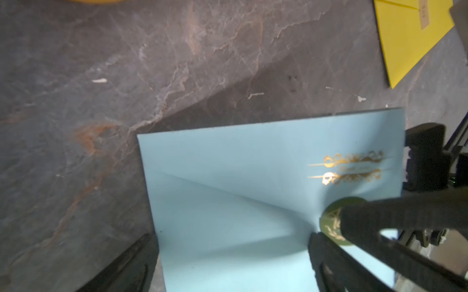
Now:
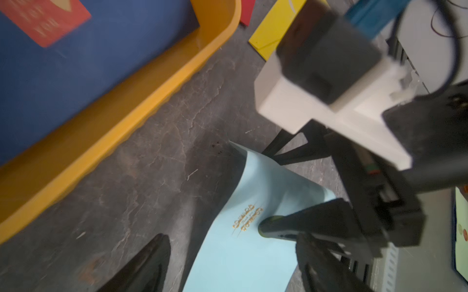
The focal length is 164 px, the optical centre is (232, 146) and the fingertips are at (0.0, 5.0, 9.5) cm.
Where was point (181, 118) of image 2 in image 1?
[271, 18]
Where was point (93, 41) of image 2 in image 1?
out of view
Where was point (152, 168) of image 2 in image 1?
[216, 55]
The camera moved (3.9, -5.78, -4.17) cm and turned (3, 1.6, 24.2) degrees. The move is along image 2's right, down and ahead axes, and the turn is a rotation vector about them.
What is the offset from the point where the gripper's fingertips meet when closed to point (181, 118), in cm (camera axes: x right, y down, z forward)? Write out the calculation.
Match in image 1: (271, 18)
Lens distortion: small
Without the rotation = (271, 18) rotated by (-3, -1.6, -24.2) degrees = (213, 28)
Shift in y = 28 - 118 = -90 px
Pixels from centre = 28 - 146 = -118 px
Depth = (focal length * move down - pixels from centre * move ahead) / shift = (164 * (-5.78) - (-118) * (-4.17)) / (-90) = (-947.92 - 492.06) / (-90) = -1439.98 / (-90) = 16.0 cm
Right of the camera: about -5.0 cm
Down from the camera: about -2.5 cm
Offset = (right, down, depth) - fingertips = (-5.0, -2.5, 16.0) - (0.0, 5.0, 9.5) = (-5.0, -7.5, 6.5) cm
Would the fingertips close on that exact spot? no
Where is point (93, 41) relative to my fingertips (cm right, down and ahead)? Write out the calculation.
Match in image 1: out of view, so can't triangulate
Depth by eye: about 11.4 cm
Right of the camera: about -9.7 cm
Down from the camera: about -6.9 cm
Offset = (right, down, depth) - fingertips = (-9.7, -6.9, 11.4) - (0.0, 5.0, 9.5) = (-9.7, -11.9, 1.9) cm
Would the fingertips close on that exact spot? no
